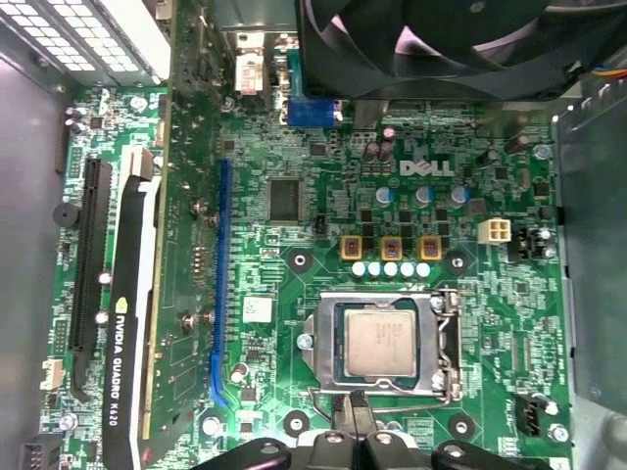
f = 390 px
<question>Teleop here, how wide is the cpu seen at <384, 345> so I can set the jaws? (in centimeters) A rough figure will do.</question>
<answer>3cm.</answer>
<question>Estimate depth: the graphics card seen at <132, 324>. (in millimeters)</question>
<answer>113mm.</answer>
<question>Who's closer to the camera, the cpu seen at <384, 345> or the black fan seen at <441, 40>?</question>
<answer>The black fan.</answer>
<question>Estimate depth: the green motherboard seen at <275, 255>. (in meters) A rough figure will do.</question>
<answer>0.19m.</answer>
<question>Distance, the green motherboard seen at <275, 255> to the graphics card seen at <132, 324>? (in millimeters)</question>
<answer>83mm.</answer>
